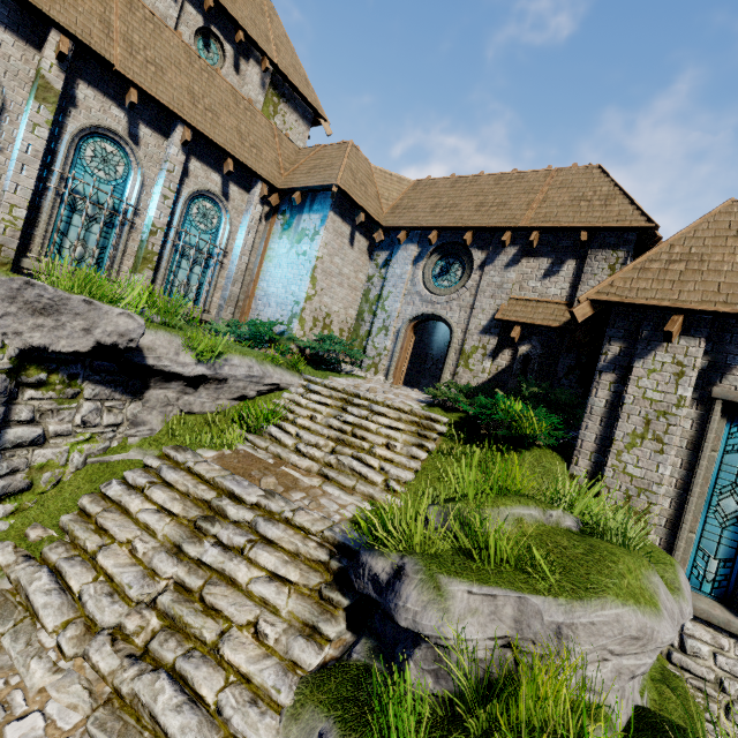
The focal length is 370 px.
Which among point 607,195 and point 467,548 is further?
point 607,195

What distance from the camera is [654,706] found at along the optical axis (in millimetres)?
4824

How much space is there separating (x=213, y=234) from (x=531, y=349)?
1131 cm

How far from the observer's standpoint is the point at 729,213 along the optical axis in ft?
26.4

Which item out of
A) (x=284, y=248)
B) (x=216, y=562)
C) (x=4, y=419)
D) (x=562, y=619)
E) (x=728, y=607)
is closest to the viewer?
(x=562, y=619)

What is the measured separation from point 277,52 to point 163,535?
19971 millimetres

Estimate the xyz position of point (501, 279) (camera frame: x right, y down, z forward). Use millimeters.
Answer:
(4322, -2925, 12078)

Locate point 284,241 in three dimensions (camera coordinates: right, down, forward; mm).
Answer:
(-3205, -4818, 13953)

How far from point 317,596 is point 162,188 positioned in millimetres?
11612

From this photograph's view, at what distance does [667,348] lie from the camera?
705 cm

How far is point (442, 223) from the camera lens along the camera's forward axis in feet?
43.9

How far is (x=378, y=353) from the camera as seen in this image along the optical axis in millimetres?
14211

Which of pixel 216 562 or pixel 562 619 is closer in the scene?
pixel 562 619

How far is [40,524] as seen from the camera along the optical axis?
5840 mm

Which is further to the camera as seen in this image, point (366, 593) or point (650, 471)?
point (650, 471)

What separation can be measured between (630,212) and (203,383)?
12.2 metres

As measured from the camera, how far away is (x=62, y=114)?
360 inches

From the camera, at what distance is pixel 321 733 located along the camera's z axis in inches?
137

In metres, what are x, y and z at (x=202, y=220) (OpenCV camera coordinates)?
(-5.66, -5.03, 12.53)

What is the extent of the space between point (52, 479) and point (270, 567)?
4225 millimetres

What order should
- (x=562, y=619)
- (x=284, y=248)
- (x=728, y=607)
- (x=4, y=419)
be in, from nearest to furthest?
(x=562, y=619) < (x=4, y=419) < (x=728, y=607) < (x=284, y=248)

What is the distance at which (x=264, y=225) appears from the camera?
47.2ft

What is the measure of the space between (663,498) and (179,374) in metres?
9.94
